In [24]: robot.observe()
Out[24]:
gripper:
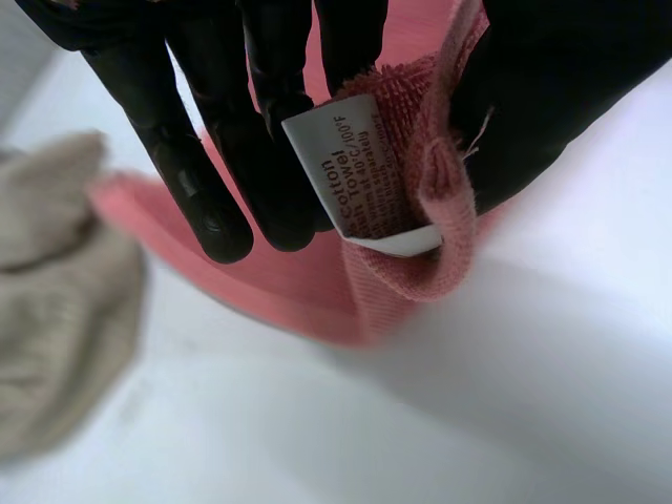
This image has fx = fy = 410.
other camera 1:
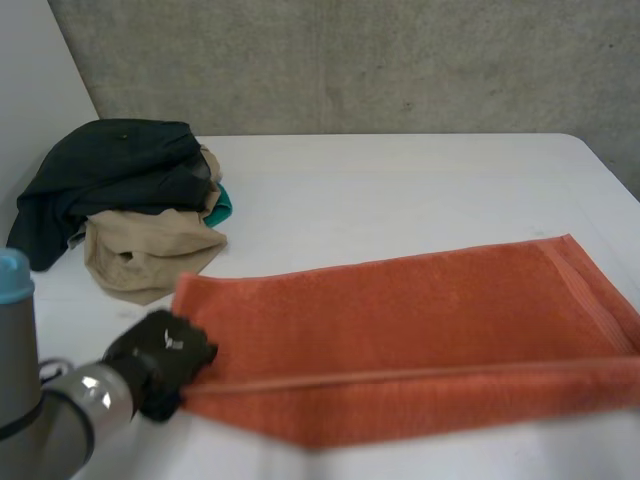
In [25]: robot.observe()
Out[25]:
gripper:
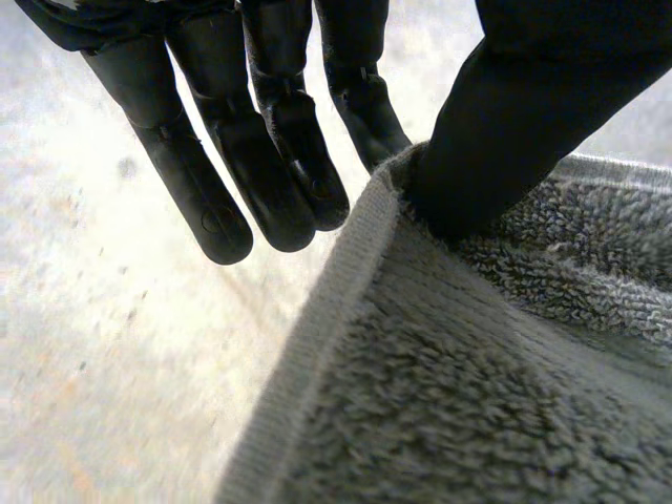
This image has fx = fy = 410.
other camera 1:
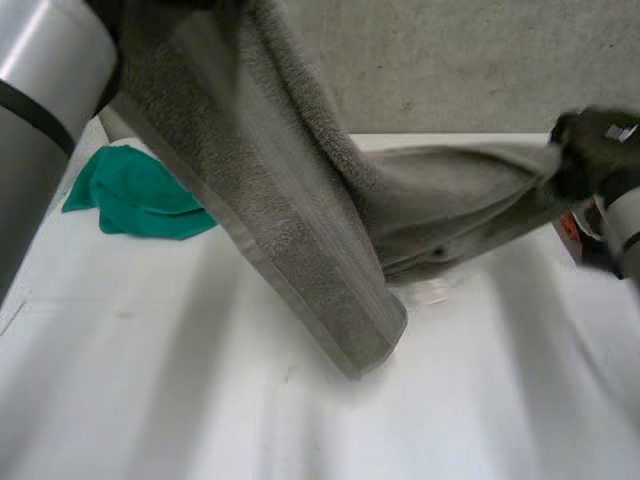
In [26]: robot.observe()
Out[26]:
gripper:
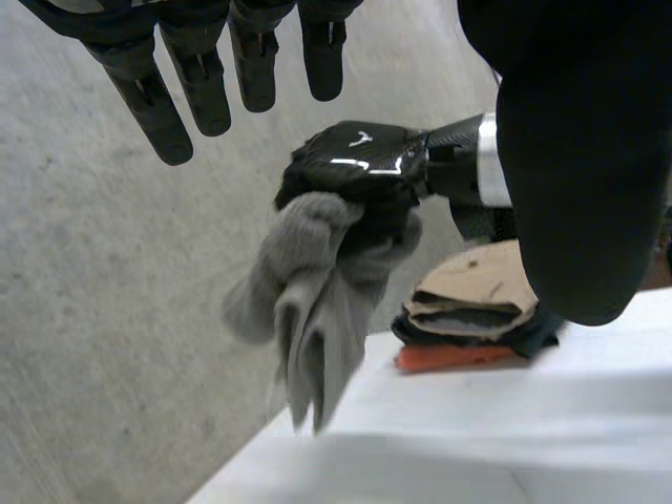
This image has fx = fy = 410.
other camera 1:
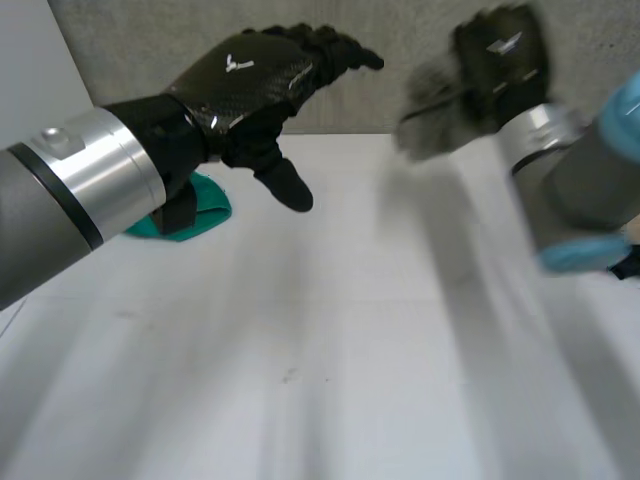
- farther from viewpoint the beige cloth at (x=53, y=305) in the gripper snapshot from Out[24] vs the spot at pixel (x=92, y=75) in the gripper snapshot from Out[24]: spot at pixel (x=92, y=75) in the gripper snapshot from Out[24]
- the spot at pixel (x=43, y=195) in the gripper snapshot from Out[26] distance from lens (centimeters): 61.2
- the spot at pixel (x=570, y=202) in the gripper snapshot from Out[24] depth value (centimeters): 19.4
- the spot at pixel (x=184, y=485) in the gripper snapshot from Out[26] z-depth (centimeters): 66.0
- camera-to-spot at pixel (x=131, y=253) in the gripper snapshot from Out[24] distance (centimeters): 28.3
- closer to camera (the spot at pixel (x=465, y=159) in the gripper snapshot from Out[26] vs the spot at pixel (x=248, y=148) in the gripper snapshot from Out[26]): spot at pixel (x=465, y=159) in the gripper snapshot from Out[26]
